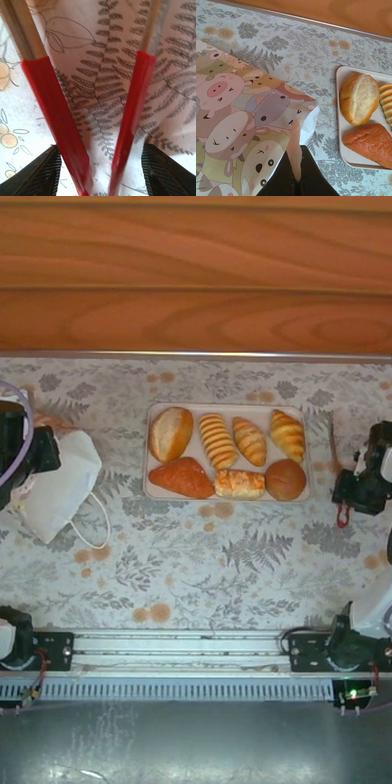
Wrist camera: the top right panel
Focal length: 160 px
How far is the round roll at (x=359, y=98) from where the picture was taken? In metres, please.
Relative to the camera, the round roll at (x=359, y=98) sits at a depth of 0.367 metres.

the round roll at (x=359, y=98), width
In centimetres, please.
For the round roll at (x=359, y=98), the width is 9.0 centimetres.

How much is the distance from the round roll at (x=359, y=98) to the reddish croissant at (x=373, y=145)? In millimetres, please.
Straight-line distance, the round roll at (x=359, y=98) to the reddish croissant at (x=373, y=145): 106 millimetres.

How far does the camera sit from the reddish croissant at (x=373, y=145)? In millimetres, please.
The reddish croissant at (x=373, y=145) is at a depth of 338 millimetres.

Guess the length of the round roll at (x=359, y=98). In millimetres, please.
Along its longest axis, the round roll at (x=359, y=98) measures 135 millimetres.

